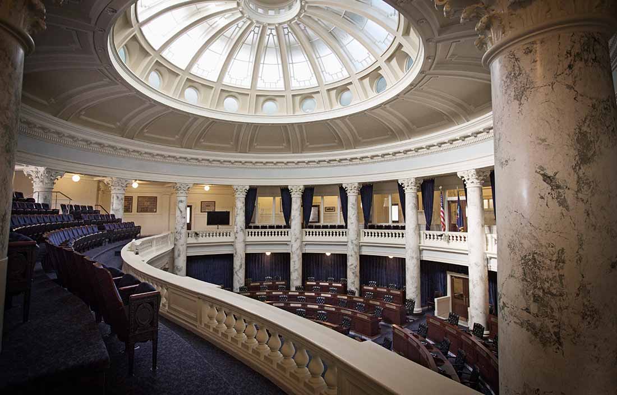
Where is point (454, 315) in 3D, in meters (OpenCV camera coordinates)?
(5.15, 4.16, 11.31)

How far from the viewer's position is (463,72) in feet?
29.9

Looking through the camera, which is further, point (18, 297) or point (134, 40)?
point (134, 40)

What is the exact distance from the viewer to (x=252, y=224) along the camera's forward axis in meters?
19.3

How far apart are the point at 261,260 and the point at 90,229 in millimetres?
10847

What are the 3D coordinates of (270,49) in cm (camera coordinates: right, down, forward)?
(-178, -697, 1514)

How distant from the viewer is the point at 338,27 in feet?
42.9

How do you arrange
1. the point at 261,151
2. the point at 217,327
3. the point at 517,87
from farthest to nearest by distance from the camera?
1. the point at 261,151
2. the point at 217,327
3. the point at 517,87

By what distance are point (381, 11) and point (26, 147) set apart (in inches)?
499

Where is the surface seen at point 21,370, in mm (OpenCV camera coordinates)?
(-1834, 1104, 2049)

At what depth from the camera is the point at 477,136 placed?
11.7m

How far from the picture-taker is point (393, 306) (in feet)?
41.6

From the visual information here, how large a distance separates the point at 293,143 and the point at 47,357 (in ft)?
50.5

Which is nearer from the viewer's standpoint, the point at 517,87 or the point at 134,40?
the point at 517,87

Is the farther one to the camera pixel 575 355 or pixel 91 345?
pixel 91 345

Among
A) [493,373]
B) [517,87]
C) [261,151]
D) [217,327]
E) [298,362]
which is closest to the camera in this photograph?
[517,87]

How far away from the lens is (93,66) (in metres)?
9.46

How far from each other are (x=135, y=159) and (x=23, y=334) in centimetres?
1384

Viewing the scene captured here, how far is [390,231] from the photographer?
15820 mm

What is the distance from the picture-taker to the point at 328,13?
12.5 metres

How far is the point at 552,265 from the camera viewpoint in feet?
6.29

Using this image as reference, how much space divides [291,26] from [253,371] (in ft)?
44.8

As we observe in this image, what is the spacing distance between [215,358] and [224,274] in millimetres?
15647
